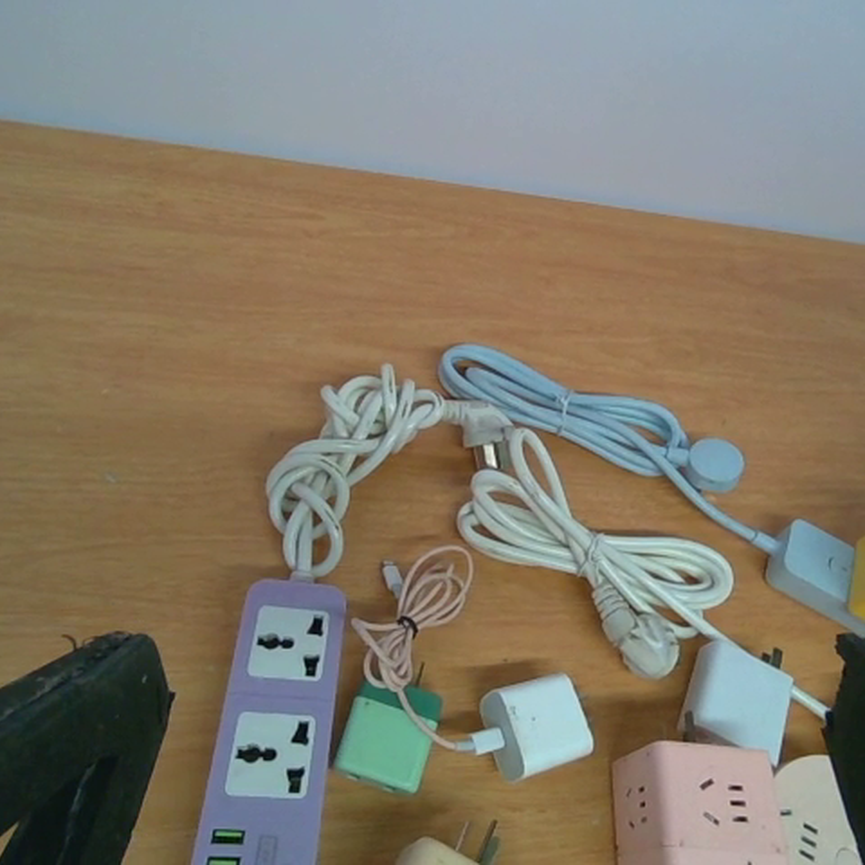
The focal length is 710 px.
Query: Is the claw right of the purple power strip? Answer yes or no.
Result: Yes
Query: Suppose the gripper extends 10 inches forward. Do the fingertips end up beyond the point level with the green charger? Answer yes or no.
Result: Yes
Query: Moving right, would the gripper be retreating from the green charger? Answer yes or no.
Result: Yes
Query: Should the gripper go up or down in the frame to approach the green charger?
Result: down
